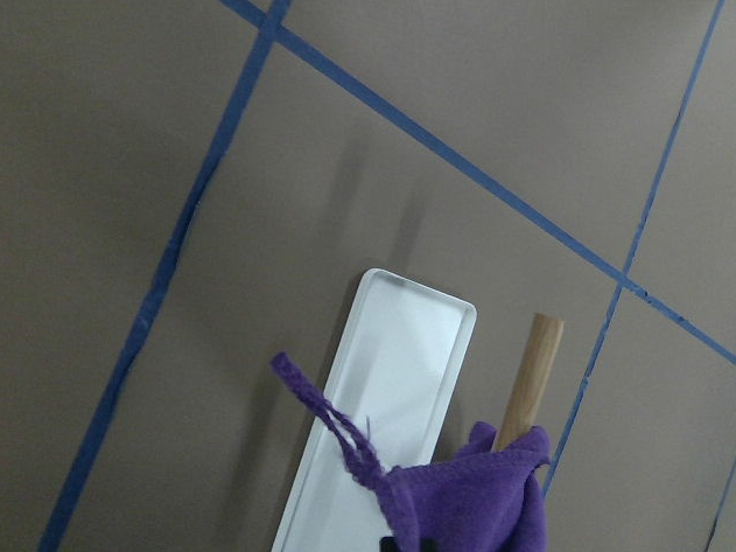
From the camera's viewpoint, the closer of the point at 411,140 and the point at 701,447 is the point at 411,140.
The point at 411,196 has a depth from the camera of 38.5cm.
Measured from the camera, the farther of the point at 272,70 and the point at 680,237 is the point at 680,237.
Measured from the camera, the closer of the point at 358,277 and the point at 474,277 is the point at 358,277.
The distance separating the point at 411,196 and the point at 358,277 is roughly 6.9cm.
